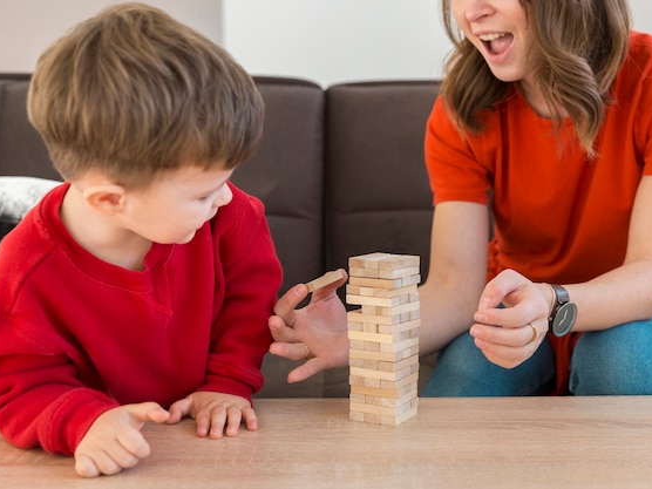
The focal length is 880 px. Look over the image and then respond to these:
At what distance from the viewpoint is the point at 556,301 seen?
1.17 m

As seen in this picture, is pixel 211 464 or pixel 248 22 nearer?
pixel 211 464

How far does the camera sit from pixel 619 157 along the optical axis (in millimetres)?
1370

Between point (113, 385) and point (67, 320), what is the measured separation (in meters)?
0.12

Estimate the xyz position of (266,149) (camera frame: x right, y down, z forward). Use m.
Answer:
(-0.14, -0.22, 2.08)

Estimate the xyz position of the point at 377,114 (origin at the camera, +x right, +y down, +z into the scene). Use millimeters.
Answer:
(122, -312, 2116)

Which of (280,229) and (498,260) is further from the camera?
(280,229)

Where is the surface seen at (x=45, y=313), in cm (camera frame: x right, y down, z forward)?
(-32, 8, 99)

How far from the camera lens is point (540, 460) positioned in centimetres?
90

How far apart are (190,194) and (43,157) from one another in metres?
1.30

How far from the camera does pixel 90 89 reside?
0.87m

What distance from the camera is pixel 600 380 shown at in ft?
4.14

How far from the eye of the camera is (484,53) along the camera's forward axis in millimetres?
1345

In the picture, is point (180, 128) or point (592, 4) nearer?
point (180, 128)

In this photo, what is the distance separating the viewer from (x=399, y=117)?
2.10m

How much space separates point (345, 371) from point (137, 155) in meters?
0.99

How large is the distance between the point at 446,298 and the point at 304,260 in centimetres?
70

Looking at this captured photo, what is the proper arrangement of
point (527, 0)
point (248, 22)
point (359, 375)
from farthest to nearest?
point (248, 22)
point (527, 0)
point (359, 375)

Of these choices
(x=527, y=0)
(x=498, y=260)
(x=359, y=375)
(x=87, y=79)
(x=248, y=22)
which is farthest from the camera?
(x=248, y=22)

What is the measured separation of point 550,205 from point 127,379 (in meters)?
0.73

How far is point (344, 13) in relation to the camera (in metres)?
2.70

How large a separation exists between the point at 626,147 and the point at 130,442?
88 centimetres

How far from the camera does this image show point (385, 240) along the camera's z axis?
6.73ft
